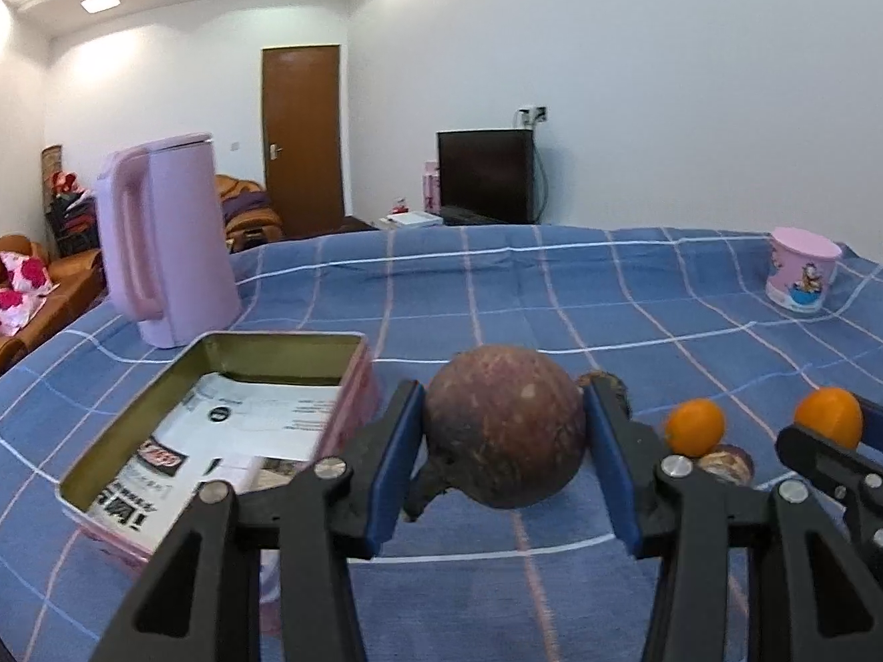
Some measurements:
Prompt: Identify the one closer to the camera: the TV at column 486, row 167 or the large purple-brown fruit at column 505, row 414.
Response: The large purple-brown fruit, it seems.

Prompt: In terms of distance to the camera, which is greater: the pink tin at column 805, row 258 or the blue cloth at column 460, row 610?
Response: That would be the pink tin.

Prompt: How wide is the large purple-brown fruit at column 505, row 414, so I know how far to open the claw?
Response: My estimate is 4.3 cm.

